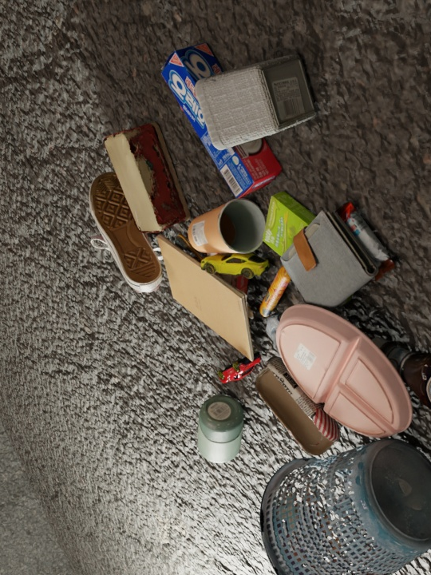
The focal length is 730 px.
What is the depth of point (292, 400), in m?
1.089
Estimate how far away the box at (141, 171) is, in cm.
118.0
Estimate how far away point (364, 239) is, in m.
0.891
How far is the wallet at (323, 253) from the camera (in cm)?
93.0
